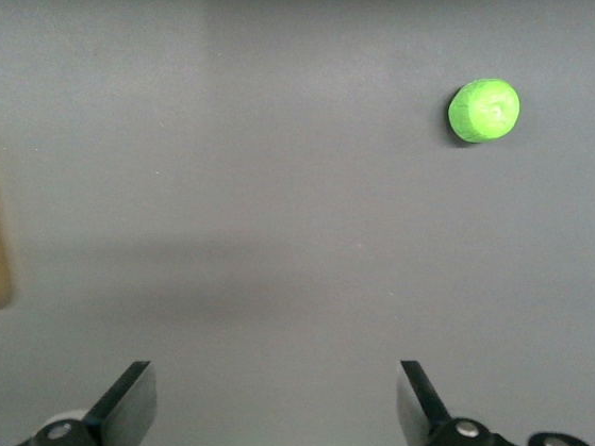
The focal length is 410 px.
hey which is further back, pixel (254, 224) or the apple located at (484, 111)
I think pixel (254, 224).
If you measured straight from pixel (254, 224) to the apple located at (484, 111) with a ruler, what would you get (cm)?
approx 31.2 centimetres
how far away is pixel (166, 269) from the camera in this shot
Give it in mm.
576 millimetres.
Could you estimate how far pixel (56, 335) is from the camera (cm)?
I'd estimate 60.0 centimetres.
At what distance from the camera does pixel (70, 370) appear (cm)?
It's 61.3 centimetres away.
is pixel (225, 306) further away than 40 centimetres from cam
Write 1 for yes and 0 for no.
1
